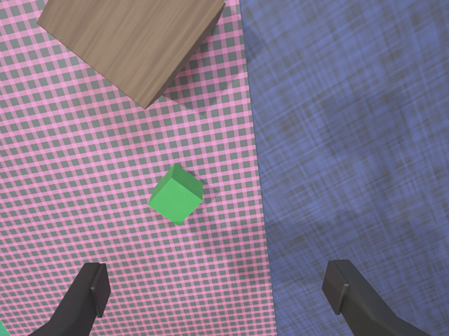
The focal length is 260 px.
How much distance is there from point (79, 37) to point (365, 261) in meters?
0.28

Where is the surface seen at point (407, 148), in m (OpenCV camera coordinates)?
(0.137, -0.015, 0.216)

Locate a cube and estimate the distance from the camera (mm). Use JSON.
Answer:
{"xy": [132, 38], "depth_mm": 114}

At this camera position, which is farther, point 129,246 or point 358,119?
point 129,246

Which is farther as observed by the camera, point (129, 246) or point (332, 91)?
point (129, 246)

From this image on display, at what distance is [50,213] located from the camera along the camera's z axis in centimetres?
20.9

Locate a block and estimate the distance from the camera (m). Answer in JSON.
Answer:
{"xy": [177, 194], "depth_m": 0.181}

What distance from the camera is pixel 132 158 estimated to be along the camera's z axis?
19.7 cm

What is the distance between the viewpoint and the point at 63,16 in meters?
0.11

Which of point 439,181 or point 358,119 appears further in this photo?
point 439,181

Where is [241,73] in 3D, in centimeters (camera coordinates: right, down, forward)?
(1.1, -6.5, 18.1)

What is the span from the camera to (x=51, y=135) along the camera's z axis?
0.18 m

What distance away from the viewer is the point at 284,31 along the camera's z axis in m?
0.18

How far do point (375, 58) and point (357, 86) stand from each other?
0.02m

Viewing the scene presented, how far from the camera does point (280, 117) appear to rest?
198mm

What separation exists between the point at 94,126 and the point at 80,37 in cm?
8.5

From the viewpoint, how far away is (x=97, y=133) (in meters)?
0.19

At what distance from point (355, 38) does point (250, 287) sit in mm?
223

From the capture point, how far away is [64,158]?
0.19 m
